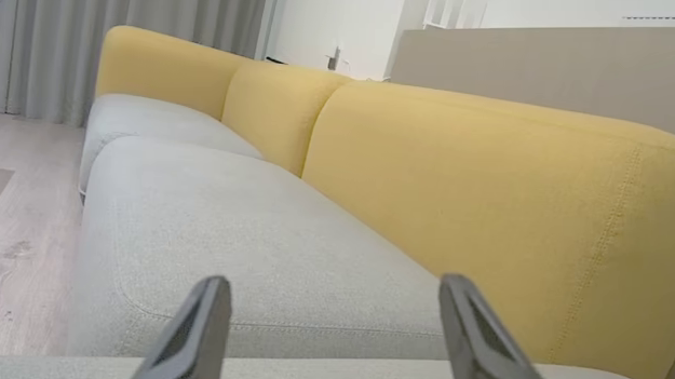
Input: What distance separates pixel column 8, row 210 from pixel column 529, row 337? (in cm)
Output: About 154.8 cm.
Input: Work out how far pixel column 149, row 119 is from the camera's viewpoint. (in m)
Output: It's 1.884 m away.
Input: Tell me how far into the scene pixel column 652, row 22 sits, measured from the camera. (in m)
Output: The depth is 1.205 m.
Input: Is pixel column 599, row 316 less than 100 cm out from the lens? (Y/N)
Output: Y
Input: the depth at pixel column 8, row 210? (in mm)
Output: 1600 mm, roughly.
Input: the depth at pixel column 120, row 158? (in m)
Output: Depth: 1.189 m.
